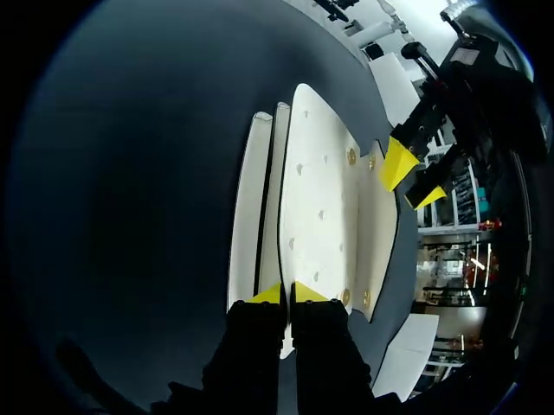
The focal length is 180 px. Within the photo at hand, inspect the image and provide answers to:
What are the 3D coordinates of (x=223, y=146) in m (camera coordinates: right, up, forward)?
(-0.053, 0.057, 0.138)

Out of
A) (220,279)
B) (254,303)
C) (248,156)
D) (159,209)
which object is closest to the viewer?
(254,303)

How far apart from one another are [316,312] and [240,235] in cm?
8.7

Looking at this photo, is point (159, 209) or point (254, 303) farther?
point (159, 209)

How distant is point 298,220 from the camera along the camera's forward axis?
0.13 meters

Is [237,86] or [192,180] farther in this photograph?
[237,86]

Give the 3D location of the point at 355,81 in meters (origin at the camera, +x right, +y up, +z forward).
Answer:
(0.177, 0.349, 0.361)

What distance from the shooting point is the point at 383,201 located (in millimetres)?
159

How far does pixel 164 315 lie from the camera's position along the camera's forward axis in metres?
0.10

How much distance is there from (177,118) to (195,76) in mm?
54

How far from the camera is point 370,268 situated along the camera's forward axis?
169 millimetres

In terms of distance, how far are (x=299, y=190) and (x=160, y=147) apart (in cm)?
11.0

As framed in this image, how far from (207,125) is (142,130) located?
0.06 meters

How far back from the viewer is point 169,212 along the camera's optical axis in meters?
0.11

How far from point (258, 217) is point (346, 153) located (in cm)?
12.0

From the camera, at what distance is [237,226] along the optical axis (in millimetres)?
140

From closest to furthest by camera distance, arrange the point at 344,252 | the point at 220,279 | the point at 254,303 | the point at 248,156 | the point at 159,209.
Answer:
the point at 254,303
the point at 159,209
the point at 220,279
the point at 248,156
the point at 344,252

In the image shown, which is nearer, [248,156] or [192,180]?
[192,180]

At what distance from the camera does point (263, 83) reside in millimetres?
169

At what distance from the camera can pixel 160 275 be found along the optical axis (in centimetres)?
9.9

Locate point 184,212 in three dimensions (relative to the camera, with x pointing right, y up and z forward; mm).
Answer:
(-73, 2, 115)

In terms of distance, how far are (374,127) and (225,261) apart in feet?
1.43

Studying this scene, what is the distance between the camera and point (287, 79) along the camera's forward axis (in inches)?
7.70
